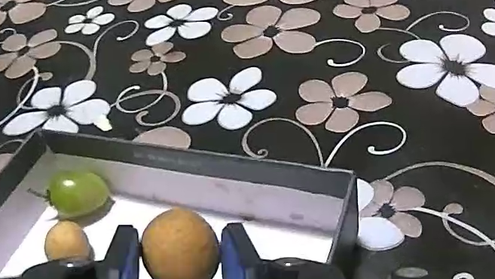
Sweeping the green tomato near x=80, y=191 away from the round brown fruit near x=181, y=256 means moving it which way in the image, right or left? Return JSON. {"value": "left"}
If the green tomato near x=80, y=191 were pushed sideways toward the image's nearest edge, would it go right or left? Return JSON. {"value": "left"}
